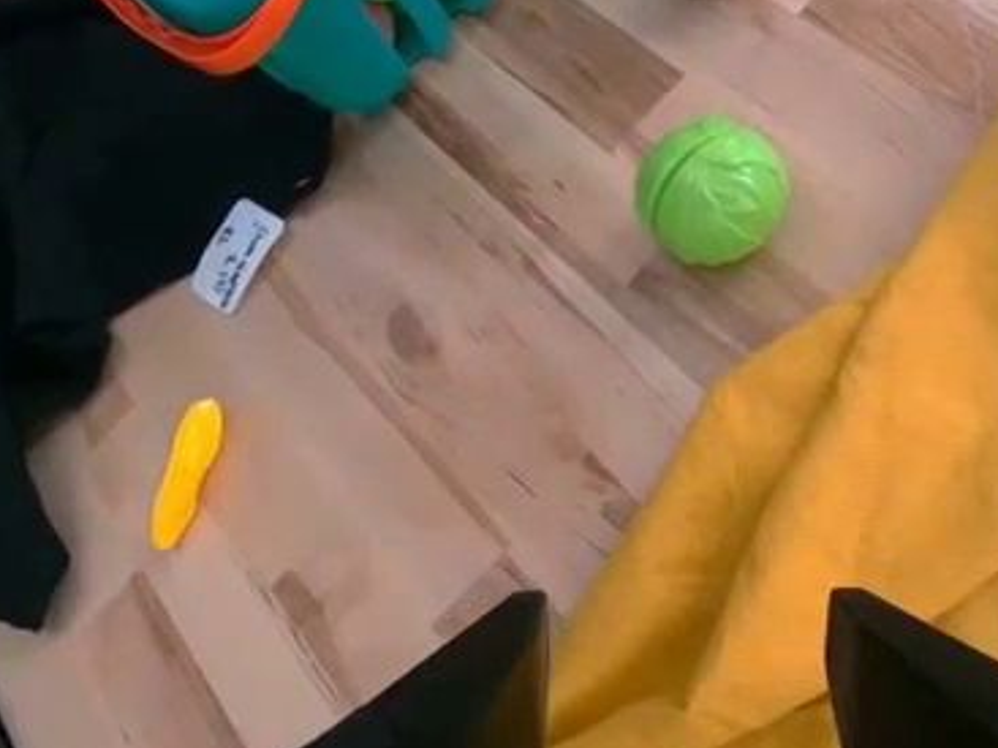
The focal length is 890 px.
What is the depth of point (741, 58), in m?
0.35
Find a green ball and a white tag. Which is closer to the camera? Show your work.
Green ball: at (716, 178), depth ≈ 29.0 cm
White tag: at (251, 229), depth ≈ 40.5 cm
Depths: 29.0 < 40.5
Closer to the camera: green ball
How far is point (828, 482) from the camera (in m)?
0.26
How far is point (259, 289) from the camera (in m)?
0.40
